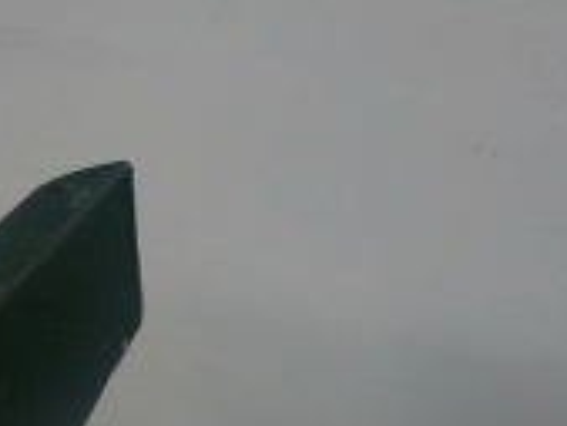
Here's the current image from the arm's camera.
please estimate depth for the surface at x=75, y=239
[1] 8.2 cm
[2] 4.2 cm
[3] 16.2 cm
1
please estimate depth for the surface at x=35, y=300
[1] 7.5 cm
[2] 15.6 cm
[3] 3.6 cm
1
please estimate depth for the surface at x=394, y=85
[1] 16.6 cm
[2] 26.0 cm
2
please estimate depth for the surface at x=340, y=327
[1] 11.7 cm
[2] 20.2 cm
2
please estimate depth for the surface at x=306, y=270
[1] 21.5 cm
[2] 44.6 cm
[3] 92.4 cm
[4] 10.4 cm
1
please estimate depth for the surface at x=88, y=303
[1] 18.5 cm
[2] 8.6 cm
2
